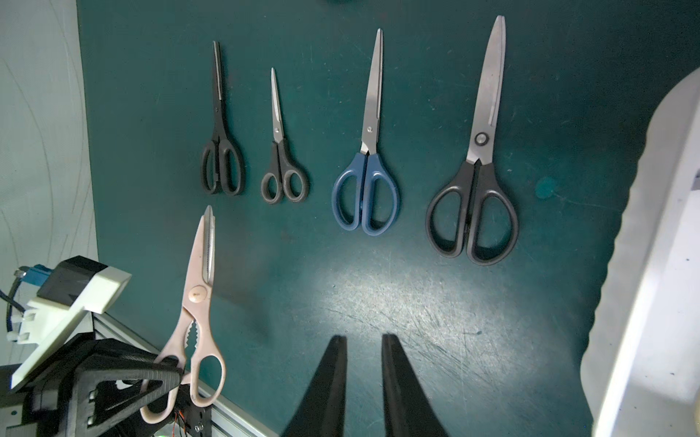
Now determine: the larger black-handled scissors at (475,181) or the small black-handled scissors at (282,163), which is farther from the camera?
The small black-handled scissors

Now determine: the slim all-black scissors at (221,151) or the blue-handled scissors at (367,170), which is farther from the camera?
The slim all-black scissors

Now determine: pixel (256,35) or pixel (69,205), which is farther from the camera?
Pixel (69,205)

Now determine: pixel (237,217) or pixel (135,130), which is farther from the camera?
Pixel (135,130)

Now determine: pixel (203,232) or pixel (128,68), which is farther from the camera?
Pixel (128,68)

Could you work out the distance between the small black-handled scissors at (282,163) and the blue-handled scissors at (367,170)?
About 4.0 in

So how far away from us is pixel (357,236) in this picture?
About 9.7 in

